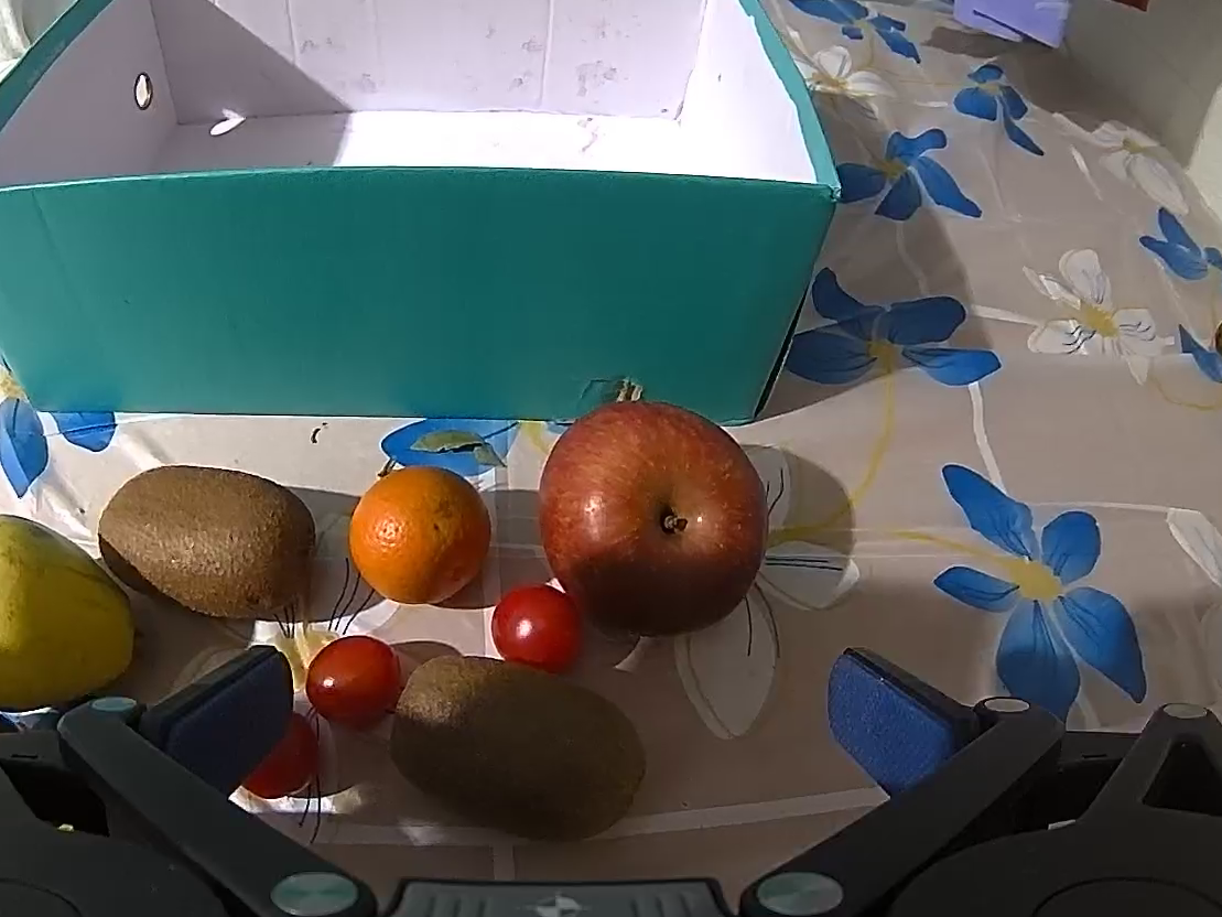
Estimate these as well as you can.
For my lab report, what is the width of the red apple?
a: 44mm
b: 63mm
b: 63mm
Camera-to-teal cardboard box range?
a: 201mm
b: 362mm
a: 201mm
